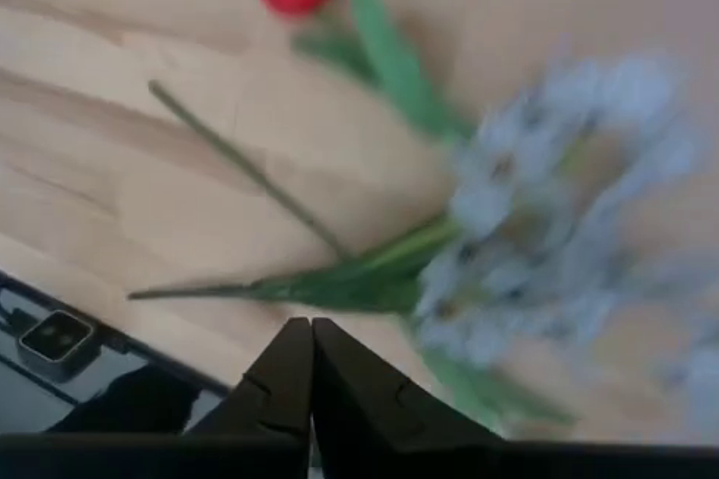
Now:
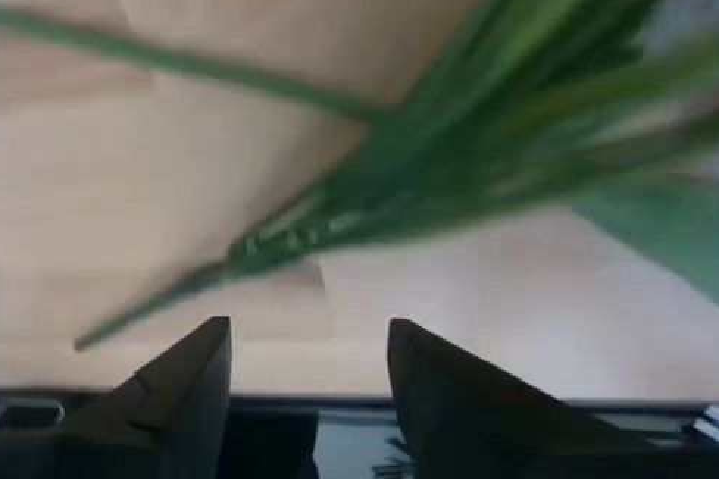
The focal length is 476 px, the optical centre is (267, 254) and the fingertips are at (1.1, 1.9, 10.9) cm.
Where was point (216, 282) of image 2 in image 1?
[237, 296]
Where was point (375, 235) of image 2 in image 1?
[323, 305]
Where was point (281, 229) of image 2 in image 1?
[282, 284]
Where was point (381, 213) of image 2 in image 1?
[324, 296]
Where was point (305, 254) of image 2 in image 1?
[287, 300]
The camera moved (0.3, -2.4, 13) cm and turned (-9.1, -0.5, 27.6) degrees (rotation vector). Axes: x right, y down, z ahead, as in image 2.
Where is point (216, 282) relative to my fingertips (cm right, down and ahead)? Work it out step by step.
Same point in image 1: (237, 296)
Lens distortion: small
Without the rotation = (237, 296) rotated by (9.1, 0.5, -27.6) degrees = (246, 231)
Parallax in y = 231 − 282 = -51 px
Pixels from centre = 231 − 254 = -23 px
Depth = (focal length × move down − pixels from centre × move ahead) ÷ parallax = (476 × (-2.4) − (-23) × 13) ÷ (-51) = (-1142.4 − (-299)) ÷ (-51) = -843.4 ÷ (-51) = 16.5 cm
Right of the camera = (x − centre x) × depth ÷ focal length = (216 − 267) × 16.5 ÷ 476 = -1.8 cm
Down from the camera = (y − centre y) × depth ÷ focal length = (282 − 254) × 16.5 ÷ 476 = 1.0 cm
From the fingertips = (right, down, depth) − fingertips = (-1.8, 1.0, 16.5) − (1.1, 1.9, 10.9) = (-2.9, -0.9, 5.6) cm
Between the fingers? no
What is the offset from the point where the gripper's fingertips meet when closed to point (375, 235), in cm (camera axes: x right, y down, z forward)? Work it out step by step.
Same point in image 1: (323, 305)
Lens distortion: small
Without the rotation = (323, 305) rotated by (9.1, 0.5, -27.6) degrees = (326, 199)
Parallax in x = 326 − 375 = -49 px
Pixels from centre = 326 − 267 = 59 px
Depth = (focal length × move right − pixels from centre × move ahead) ÷ parallax = (476 × 0.3 − 59 × 13) ÷ (-49) = (142.8 − 767) ÷ (-49) = -624.2 ÷ (-49) = 12.7 cm
Right of the camera = (x − centre x) × depth ÷ focal length = (375 − 267) × 12.7 ÷ 476 = 2.9 cm
Down from the camera = (y − centre y) × depth ÷ focal length = (235 − 254) × 12.7 ÷ 476 = -0.5 cm
From the fingertips = (right, down, depth) − fingertips = (2.9, -0.5, 12.7) − (1.1, 1.9, 10.9) = (1.8, -2.4, 1.8) cm
Between the fingers? no
